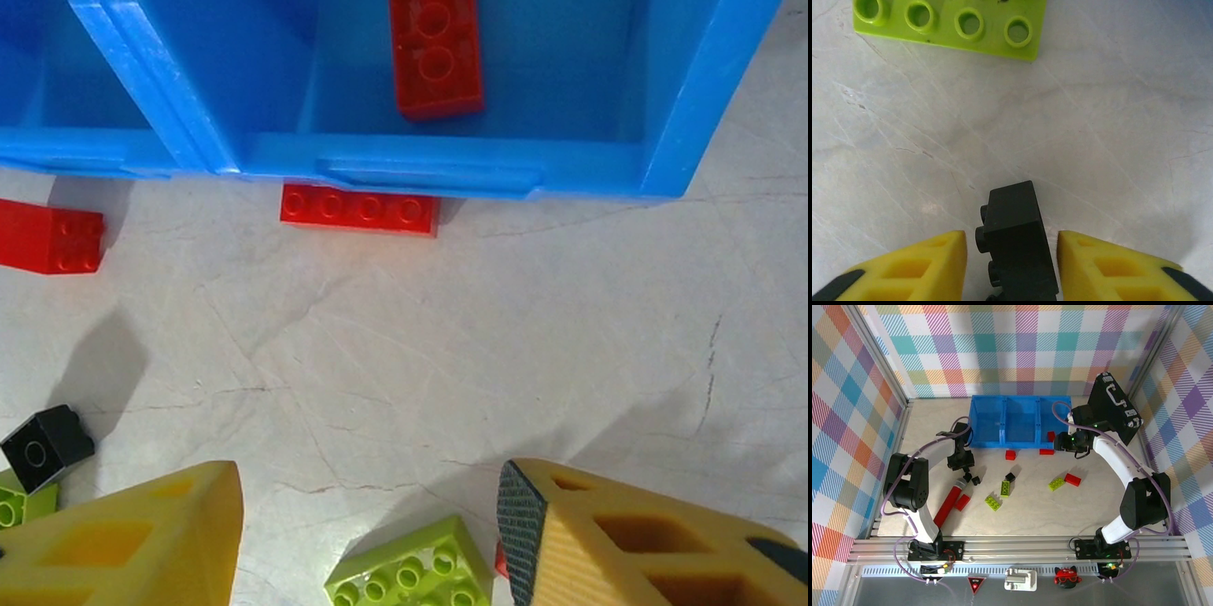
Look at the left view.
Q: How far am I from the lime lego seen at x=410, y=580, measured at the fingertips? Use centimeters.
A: ~15.2 cm
